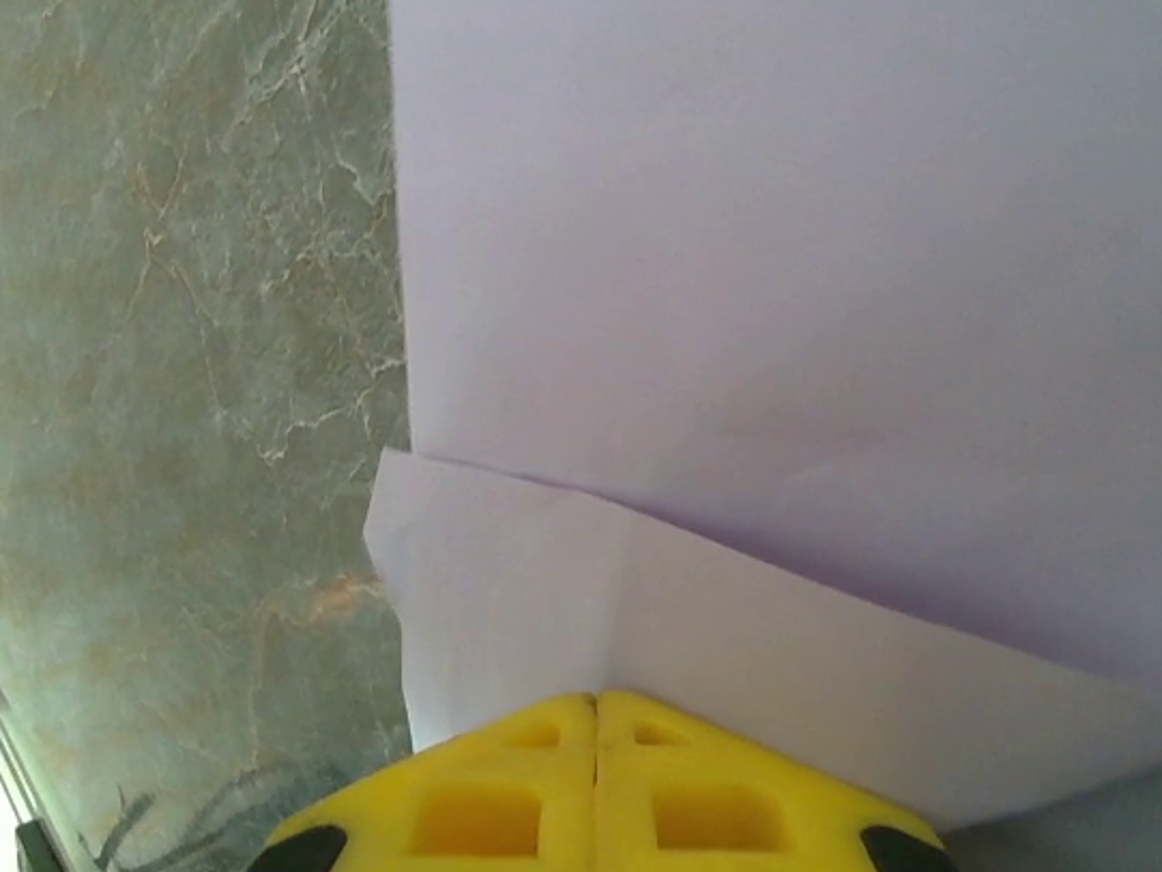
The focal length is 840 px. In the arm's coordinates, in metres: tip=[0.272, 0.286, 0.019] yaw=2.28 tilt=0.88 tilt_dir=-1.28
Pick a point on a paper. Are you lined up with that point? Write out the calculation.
Paper: pixel (830, 211)
Where the gripper would land if lowered straight down: (626, 724)
Gap right in the image ≈ 0.023 m
Gap up in the image ≈ 0.055 m
Image right, in the arm's axes = (cos(yaw), sin(yaw)) = (cos(2.28), sin(2.28)) = (-0.651, 0.759)
Image up, in the arm's axes = (-sin(yaw), cos(yaw)) = (-0.759, -0.651)
Move = gap right × image right + gap up × image up = 0.023 × (-0.651, 0.759) + 0.055 × (-0.759, -0.651) = (-0.057, -0.018) m
Goal = tip + move = (0.272, 0.286) + (-0.057, -0.018) = (0.215, 0.268) m
Length of the move = √((-0.057)² + (-0.018)²) = 0.060 m
Lined up (within 0.02 m)? 0.060 ≥ 0.02, so no
